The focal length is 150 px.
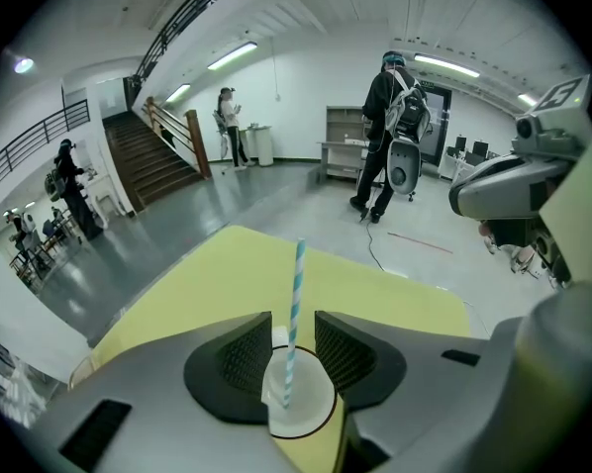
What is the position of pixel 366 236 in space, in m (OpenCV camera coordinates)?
(0.721, -0.006, 1.442)

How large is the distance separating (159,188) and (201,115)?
2610mm

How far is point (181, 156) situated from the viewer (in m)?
2.42

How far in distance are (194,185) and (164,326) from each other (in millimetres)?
2696

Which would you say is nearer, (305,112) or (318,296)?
(318,296)

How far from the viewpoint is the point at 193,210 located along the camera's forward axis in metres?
1.46

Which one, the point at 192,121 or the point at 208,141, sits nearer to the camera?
the point at 192,121

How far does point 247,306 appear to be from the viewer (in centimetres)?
23.9

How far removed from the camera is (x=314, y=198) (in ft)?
6.97

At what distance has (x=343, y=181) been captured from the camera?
103.42 inches

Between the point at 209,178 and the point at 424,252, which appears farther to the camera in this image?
the point at 209,178

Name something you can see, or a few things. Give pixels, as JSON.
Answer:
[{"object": "staircase", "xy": [156, 165]}, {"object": "cup", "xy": [300, 400]}, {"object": "blue-and-white striped straw", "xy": [295, 301]}]

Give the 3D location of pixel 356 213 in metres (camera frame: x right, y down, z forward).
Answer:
(0.758, -0.291, 1.776)

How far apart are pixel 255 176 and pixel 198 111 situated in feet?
10.43

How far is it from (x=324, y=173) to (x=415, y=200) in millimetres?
1619

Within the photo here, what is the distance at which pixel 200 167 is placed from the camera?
93.17 inches

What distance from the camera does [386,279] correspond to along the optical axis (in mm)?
262

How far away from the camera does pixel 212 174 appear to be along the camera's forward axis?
261.8cm
